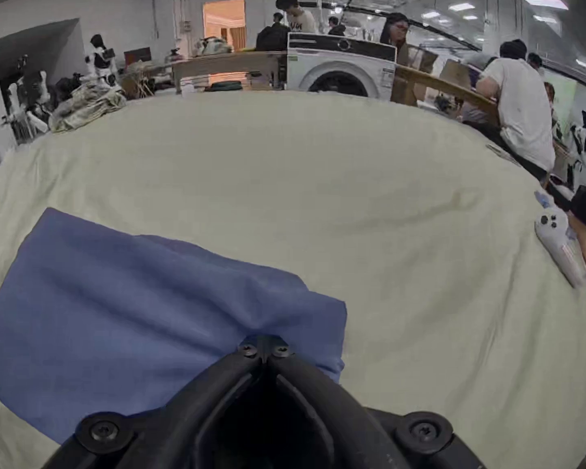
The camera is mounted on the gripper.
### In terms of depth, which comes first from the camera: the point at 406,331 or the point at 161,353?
the point at 161,353

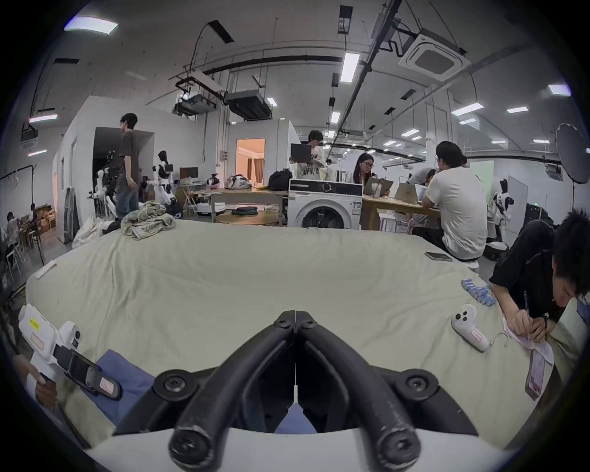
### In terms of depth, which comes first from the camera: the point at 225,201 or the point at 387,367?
the point at 387,367

